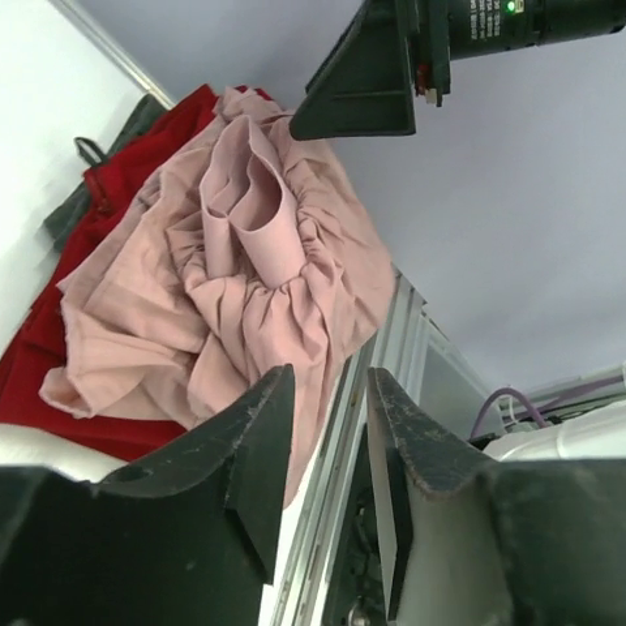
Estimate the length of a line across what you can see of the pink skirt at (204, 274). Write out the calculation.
True size ≈ 17.3 cm
Opposite edges: (115, 229), (356, 351)
Apparent size = sqrt((356 - 115)^2 + (351 - 229)^2) = 270 px
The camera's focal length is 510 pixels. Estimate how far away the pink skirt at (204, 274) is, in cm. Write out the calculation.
Distance from the camera = focal length * true size / apparent size = 510 * 17.3 / 270 = 32.7 cm
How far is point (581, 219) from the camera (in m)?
0.538
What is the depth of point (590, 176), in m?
0.498
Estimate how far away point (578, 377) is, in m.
0.735
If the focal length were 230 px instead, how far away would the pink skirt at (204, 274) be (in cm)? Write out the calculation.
Distance from the camera = focal length * true size / apparent size = 230 * 17.3 / 270 = 14.7 cm
